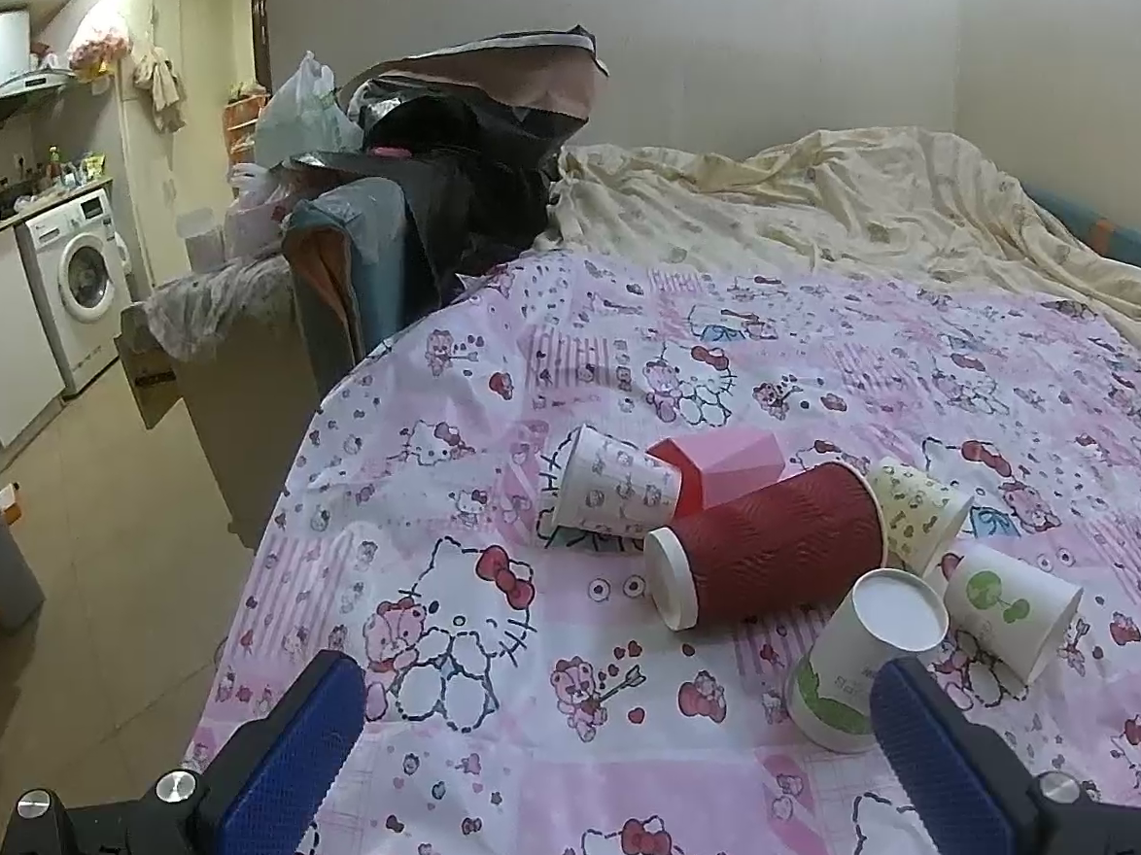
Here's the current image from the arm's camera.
Operator: Suppose an object were set at the exact midpoint of the yellow patterned cup at (919,506) and the small white printed cup at (613,492). Would it show up right of the yellow patterned cup at (919,506) in the image? Format: JSON
Robot: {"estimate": "no"}
Operator: Starting at the small white printed cup at (613,492) and applying the offset to the yellow patterned cup at (919,506) twice, on which side of the yellow patterned cup at (919,506) do you land, left or right? Format: JSON
Robot: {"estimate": "right"}
